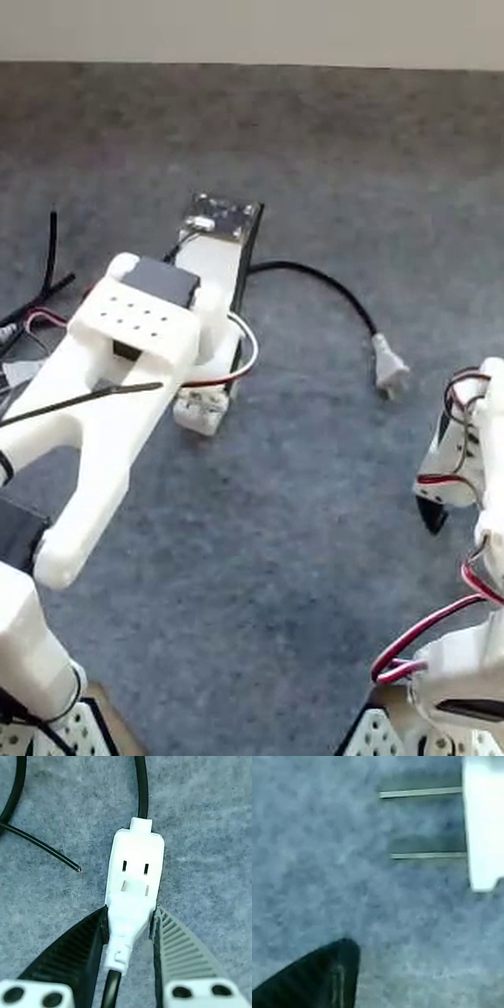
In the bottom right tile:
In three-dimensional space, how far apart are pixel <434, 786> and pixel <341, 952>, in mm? Roughly 45 mm.
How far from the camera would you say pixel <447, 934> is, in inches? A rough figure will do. Roughly 5 in.
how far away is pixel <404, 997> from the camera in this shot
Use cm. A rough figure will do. Roughly 14 cm.
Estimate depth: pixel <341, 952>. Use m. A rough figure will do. Roughly 0.12 m.
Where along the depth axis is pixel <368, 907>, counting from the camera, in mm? Roughly 119 mm.
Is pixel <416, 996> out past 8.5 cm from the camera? Yes.
